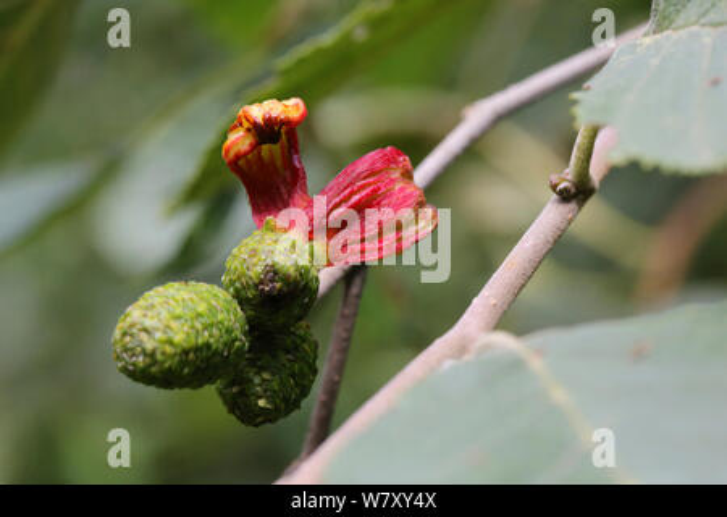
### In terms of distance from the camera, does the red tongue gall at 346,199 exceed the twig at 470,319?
yes

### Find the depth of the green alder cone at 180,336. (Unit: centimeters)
14.1 cm

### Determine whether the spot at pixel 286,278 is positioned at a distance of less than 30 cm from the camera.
yes

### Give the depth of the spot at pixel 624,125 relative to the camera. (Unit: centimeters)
13.5 cm

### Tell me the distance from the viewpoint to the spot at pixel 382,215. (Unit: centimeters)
15.7 cm

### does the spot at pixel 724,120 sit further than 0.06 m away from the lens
yes

